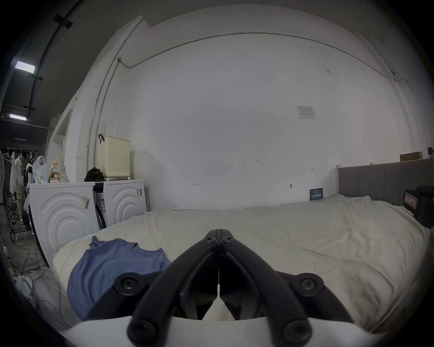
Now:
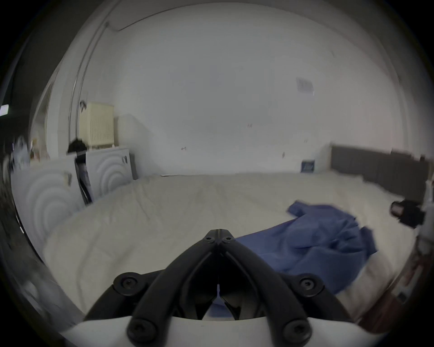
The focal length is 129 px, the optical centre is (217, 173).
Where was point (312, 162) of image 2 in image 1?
[320, 189]
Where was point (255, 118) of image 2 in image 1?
[260, 153]
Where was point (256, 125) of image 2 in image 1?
[262, 160]
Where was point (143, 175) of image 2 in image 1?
[156, 208]
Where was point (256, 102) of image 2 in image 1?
[260, 137]
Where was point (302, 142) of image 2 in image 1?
[308, 170]
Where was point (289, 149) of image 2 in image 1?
[295, 179]
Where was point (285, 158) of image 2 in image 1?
[292, 189]
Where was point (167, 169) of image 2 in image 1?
[179, 204]
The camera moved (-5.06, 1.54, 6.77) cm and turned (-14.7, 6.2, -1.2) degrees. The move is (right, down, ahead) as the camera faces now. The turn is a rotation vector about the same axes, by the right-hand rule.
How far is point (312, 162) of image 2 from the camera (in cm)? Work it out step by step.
Same point in image 1: (320, 189)
Lens distortion: too large to triangulate
Estimated depth ≈ 114.5 cm
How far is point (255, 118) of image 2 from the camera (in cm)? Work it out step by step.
Same point in image 1: (260, 153)
Lens distortion: too large to triangulate
Estimated depth ≈ 111.3 cm
